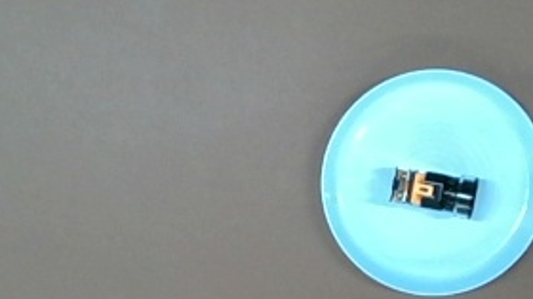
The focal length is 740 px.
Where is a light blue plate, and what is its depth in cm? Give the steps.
Pixel: (446, 120)
Endpoints: (354, 263), (514, 103)
Size in pixels = sqrt((514 - 354)^2 + (263 - 103)^2) = 226 px
Physical size ≈ 18.6 cm
Distance from the camera = focal length * physical size / size in pixels = 740 * 18.6 / 226 = 60.9 cm
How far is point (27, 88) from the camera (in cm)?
64.2
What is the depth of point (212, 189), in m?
0.64
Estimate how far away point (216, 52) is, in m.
0.63
